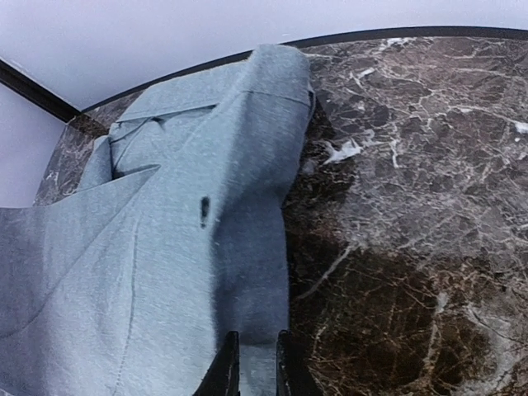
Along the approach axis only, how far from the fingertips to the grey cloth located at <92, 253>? Around 0.071 meters forward.
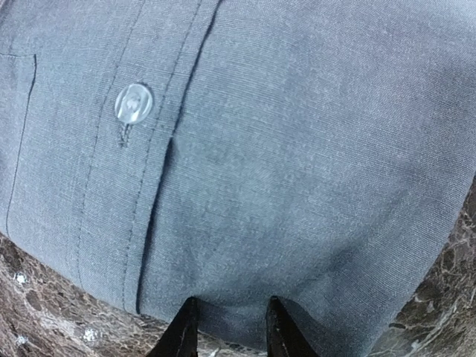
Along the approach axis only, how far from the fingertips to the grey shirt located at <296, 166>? Around 0.017 meters forward.
